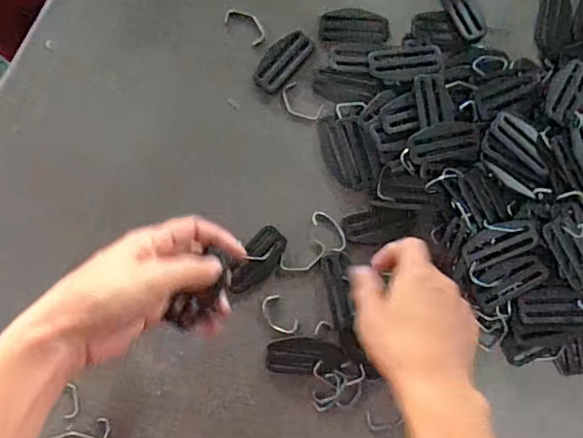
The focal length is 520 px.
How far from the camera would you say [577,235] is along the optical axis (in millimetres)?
406

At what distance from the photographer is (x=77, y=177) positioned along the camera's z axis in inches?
16.73

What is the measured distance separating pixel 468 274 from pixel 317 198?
13.4 cm

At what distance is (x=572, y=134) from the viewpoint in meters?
0.41

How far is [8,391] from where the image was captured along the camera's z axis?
24.9 cm

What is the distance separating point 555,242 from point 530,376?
0.358ft

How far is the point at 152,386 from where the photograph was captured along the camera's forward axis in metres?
0.40

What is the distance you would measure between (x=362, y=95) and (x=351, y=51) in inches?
1.55

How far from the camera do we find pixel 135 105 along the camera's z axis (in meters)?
0.43

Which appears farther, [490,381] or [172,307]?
[490,381]

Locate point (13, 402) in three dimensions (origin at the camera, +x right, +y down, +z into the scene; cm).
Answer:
(-13.4, 8.8, 25.1)

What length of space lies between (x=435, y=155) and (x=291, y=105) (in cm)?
12.4

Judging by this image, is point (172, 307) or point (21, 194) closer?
point (172, 307)

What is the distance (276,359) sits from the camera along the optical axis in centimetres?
40.7

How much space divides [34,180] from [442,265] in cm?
33.2

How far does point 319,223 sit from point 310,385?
12.8cm

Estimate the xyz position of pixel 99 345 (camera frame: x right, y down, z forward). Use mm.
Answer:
(-109, 72, 295)

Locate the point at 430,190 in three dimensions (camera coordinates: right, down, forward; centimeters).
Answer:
(11.1, -2.2, 41.6)

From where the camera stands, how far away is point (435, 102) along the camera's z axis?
420 millimetres

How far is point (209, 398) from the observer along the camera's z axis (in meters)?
0.40

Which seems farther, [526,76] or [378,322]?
[526,76]
